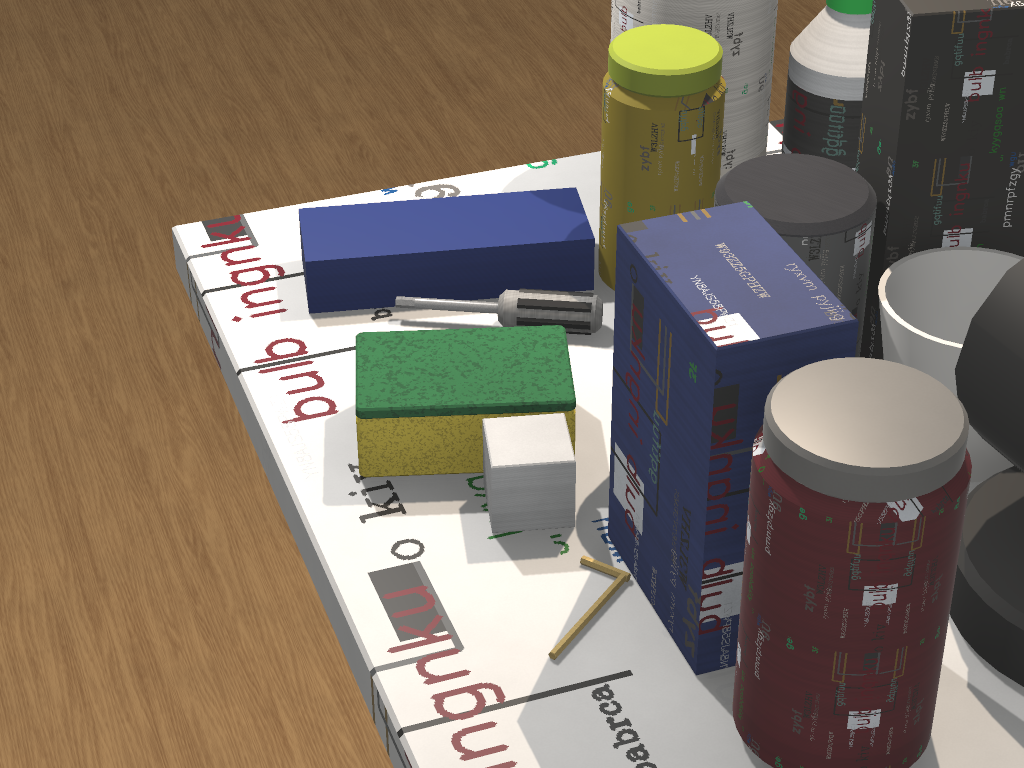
Does point (45, 526) appear deeper in the image than the block at (445, 248)? (Y/N)
Y

Which has more distance from the camera: point (470, 282) or point (308, 192)?
point (308, 192)

Please tell me the depth of the jar at (658, 129) as seen from the camera. Answer in m.
0.994 m

How far off is point (807, 441) from the screwdriver at (527, 308)? Answer in m.
0.343 m

the depth at the screwdriver at (527, 308)? Answer in m.
1.025 m

Need the closer of point (807, 441) and point (396, 266) to the camera.
point (807, 441)

